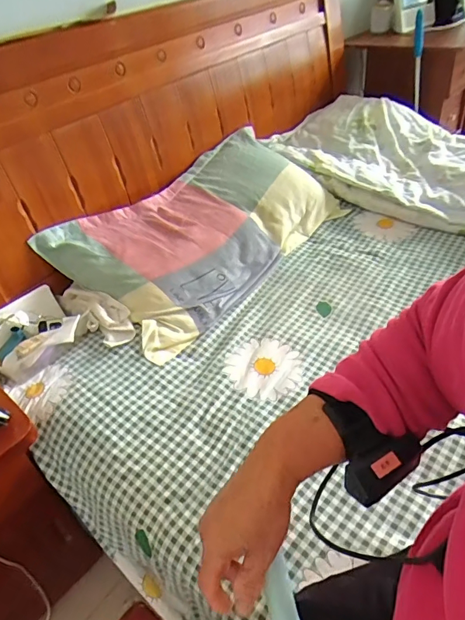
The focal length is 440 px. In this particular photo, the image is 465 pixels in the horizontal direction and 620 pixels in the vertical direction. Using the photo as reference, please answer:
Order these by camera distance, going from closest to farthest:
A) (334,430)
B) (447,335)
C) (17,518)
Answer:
(447,335), (334,430), (17,518)

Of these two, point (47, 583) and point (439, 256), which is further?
point (439, 256)

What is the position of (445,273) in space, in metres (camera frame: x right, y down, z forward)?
(0.460, -0.079, 0.961)

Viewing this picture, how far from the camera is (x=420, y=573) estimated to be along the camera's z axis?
1.118ft

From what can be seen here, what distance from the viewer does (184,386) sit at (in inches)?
31.72

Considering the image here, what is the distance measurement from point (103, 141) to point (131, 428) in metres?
0.657

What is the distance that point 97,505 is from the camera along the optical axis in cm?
70.8

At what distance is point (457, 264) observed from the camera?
0.974 metres

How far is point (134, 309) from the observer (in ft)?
3.061

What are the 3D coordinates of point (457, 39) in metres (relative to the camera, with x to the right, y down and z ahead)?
(0.629, -0.757, 1.245)

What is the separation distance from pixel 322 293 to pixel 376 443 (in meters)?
0.612

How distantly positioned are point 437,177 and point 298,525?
3.126 ft

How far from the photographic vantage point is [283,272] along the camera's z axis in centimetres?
103.3

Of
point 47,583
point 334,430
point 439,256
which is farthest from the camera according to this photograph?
point 439,256

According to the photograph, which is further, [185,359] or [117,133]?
[117,133]

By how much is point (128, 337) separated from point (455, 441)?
641 millimetres

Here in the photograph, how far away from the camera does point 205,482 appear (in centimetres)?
65.8

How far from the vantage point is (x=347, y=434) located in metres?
0.377

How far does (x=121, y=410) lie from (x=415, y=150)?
107.0 centimetres

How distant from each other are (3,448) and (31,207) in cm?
48.0

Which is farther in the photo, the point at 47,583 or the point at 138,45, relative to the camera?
the point at 138,45

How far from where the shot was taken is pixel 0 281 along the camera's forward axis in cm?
89.9

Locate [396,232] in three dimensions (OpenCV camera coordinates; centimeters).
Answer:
(40.4, -19.1, 109.7)
